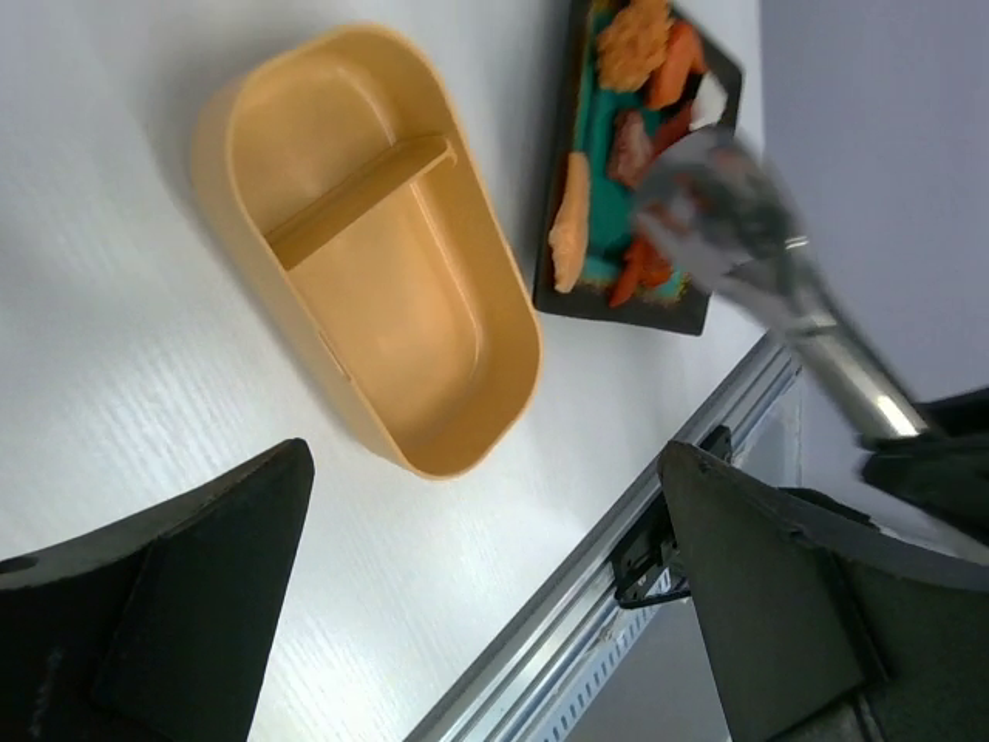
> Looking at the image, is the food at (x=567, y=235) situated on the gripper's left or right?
right
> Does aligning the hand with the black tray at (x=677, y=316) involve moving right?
yes
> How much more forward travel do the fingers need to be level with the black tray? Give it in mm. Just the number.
246
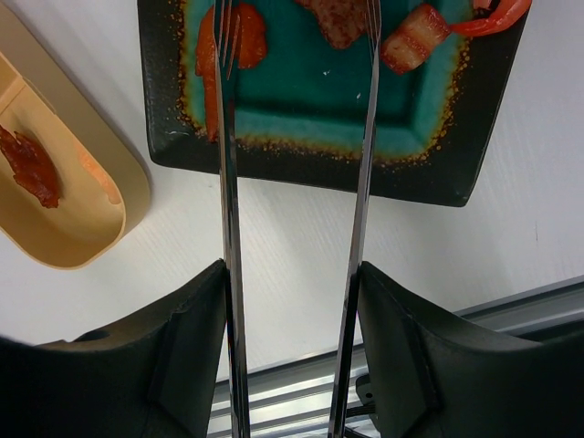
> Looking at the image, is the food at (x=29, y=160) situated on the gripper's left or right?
left
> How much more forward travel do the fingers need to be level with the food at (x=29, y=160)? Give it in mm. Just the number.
119
